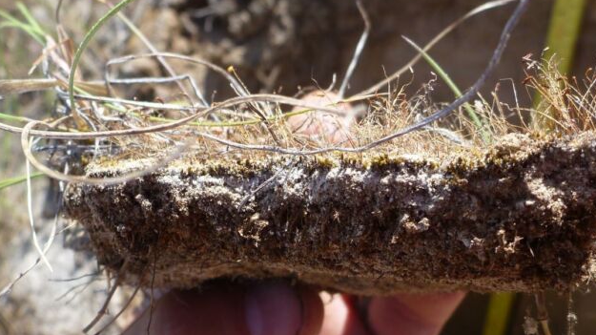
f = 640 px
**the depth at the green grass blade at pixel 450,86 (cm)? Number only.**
14.9

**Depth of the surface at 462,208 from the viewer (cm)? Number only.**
12.3

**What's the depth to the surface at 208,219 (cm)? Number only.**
13.7

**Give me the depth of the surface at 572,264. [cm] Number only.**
12.3

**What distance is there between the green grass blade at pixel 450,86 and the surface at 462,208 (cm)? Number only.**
3.9

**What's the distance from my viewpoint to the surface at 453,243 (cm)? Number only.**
12.4

